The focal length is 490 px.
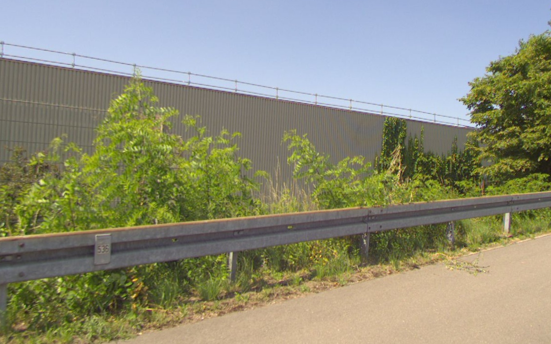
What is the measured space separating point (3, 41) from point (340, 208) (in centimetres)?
2255

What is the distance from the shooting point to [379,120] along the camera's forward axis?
35623 millimetres

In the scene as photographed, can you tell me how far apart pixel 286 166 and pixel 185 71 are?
8.61 meters

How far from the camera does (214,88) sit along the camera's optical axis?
2827 cm

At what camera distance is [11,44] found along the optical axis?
893 inches

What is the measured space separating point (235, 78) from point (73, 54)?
9.12 meters

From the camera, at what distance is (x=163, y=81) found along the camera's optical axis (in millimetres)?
26557

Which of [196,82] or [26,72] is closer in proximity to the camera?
[26,72]

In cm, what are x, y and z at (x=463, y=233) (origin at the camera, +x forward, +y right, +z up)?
(825, 320, -100)

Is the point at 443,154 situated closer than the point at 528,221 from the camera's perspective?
No

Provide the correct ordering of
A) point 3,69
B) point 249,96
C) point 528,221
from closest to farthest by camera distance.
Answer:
point 528,221 < point 3,69 < point 249,96

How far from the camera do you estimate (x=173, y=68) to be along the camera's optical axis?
26837 millimetres

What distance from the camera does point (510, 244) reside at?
24.8 ft

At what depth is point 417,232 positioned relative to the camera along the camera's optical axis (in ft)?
23.7

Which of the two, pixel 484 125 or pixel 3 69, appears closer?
pixel 484 125

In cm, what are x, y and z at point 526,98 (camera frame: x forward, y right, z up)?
(1794, 938, 265)

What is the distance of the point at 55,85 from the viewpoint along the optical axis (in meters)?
23.6

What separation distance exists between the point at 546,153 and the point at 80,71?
21029 millimetres

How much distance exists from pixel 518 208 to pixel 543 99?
10.3 m

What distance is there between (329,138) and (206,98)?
9393 mm

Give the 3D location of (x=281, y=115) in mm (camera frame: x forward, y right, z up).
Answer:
(30812, 359, 3434)

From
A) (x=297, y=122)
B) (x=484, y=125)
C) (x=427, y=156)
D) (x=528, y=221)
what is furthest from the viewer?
(x=427, y=156)

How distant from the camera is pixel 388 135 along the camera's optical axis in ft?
118
